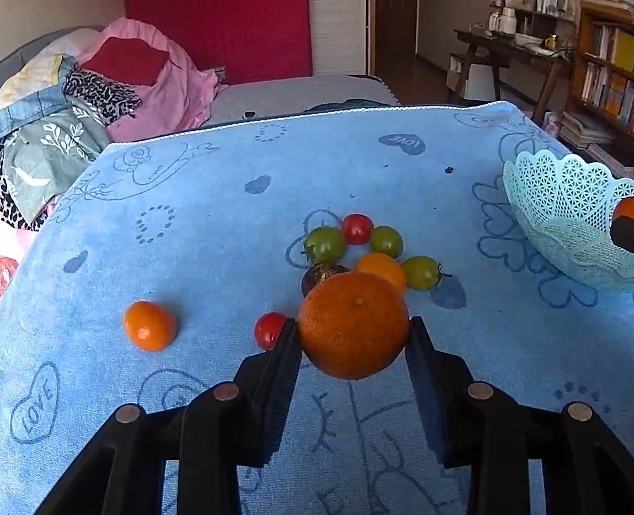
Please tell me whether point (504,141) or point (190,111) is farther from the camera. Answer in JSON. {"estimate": "point (190,111)"}
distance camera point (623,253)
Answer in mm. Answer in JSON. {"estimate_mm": 249}
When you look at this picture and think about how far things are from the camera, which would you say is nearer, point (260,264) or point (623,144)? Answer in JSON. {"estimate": "point (260,264)"}
